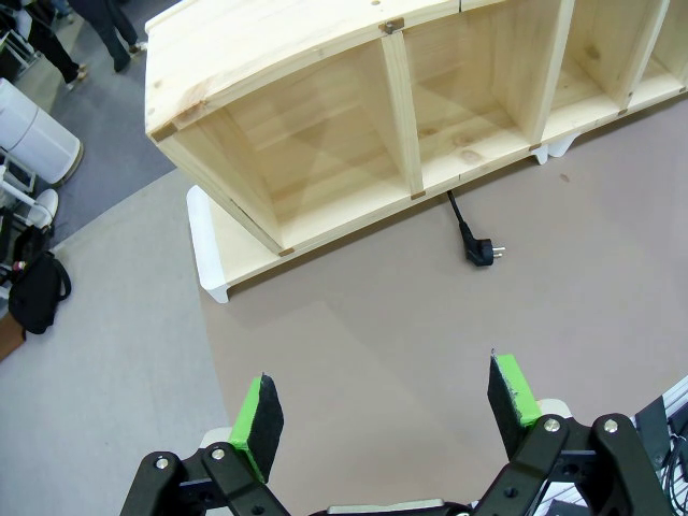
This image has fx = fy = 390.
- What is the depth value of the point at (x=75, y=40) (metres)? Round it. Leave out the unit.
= 3.1
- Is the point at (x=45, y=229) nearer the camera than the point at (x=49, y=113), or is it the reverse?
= point at (x=45, y=229)
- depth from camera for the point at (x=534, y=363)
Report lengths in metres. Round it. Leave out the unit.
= 0.5
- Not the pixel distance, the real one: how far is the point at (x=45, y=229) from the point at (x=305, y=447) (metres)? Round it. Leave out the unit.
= 2.5
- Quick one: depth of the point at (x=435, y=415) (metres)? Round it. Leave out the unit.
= 0.5
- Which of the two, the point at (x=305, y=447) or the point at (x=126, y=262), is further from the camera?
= point at (x=126, y=262)
